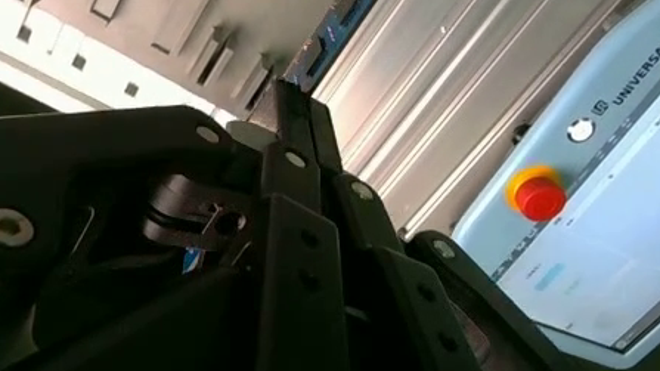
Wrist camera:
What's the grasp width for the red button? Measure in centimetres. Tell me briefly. Best guess: 2.8 cm.
